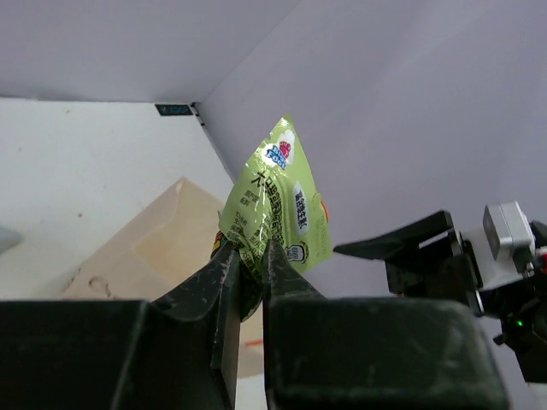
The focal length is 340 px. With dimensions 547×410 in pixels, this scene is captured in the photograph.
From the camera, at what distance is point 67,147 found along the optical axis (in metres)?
0.571

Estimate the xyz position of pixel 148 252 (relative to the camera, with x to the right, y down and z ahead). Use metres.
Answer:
(-0.103, 0.038, 0.291)

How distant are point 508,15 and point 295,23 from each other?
39.2 cm

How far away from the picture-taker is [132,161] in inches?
25.89

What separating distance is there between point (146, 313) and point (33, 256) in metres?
0.528

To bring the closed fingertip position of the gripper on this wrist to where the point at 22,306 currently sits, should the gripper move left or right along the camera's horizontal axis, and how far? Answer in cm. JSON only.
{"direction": "left", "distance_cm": 2.0}

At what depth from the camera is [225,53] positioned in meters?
0.754

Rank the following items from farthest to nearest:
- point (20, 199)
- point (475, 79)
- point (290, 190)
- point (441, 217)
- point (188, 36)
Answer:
1. point (188, 36)
2. point (475, 79)
3. point (20, 199)
4. point (441, 217)
5. point (290, 190)

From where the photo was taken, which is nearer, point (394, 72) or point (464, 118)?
point (464, 118)

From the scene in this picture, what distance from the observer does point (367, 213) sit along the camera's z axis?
758 mm

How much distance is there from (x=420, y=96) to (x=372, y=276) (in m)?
0.409

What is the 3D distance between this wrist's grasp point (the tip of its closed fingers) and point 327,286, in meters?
0.748

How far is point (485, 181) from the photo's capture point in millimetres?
622

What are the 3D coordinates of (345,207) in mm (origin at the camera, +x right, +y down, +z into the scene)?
(182, -2, 780)

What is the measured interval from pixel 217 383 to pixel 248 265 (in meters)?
0.059

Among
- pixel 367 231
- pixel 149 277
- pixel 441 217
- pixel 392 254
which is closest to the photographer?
pixel 149 277

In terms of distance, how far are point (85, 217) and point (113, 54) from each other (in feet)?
0.938

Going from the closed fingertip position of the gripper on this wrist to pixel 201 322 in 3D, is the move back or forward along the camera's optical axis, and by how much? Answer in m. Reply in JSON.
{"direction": "back", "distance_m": 0.090}

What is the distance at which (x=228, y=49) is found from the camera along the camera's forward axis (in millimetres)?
749

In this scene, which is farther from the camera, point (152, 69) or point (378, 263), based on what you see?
point (378, 263)

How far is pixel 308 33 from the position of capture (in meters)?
0.724

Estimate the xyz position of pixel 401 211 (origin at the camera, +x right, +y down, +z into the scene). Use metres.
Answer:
(0.288, 0.007, 0.718)

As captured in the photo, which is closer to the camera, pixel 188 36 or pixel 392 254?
pixel 392 254

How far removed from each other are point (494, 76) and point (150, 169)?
25.82 inches

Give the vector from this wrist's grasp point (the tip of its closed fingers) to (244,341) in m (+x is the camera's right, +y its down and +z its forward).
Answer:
(-0.016, 0.112, 0.173)

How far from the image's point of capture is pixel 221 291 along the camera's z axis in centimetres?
8.8

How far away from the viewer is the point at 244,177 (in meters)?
0.147
